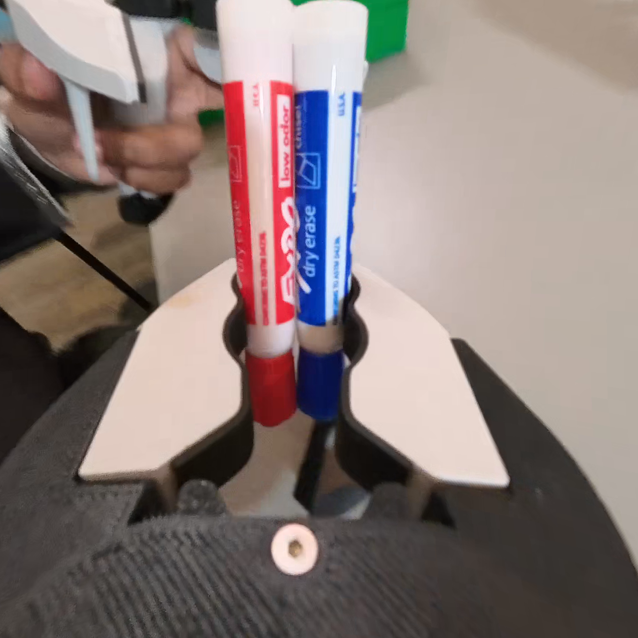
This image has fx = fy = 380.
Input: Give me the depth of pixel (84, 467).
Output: Approximately 2.5 in.
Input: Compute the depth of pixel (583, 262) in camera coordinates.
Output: Approximately 10.0 in.
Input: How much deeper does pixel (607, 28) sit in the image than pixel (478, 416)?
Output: Approximately 11.0 in.
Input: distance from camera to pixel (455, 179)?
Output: Approximately 12.3 in.
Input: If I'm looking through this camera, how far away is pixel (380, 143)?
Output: Approximately 14.0 in.
